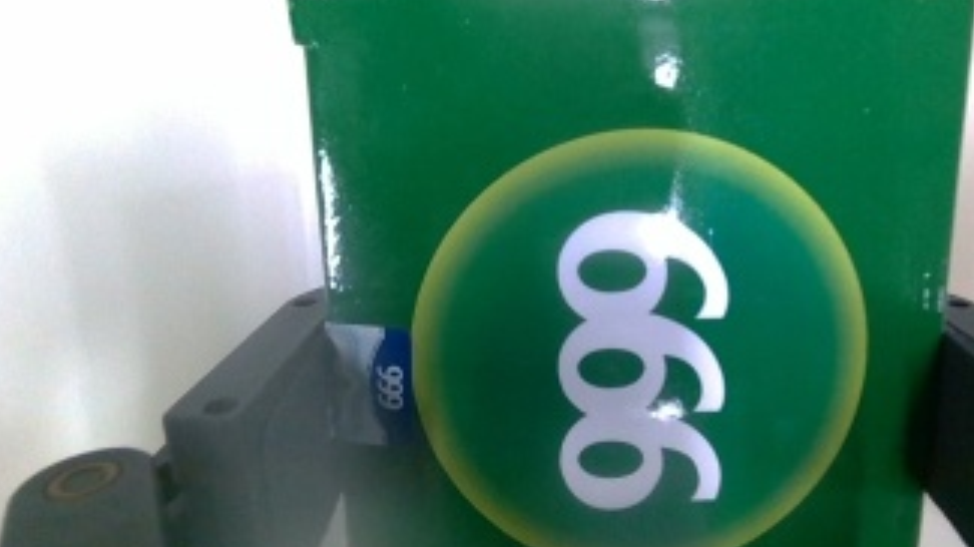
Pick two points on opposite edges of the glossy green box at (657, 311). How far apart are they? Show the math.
Actual size ≈ 7.4 cm
Opposite edges: (332, 311), (939, 311)
Apparent size = 939 - 332 = 607 px
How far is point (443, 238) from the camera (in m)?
0.076
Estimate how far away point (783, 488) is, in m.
0.081
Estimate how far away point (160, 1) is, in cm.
17.4
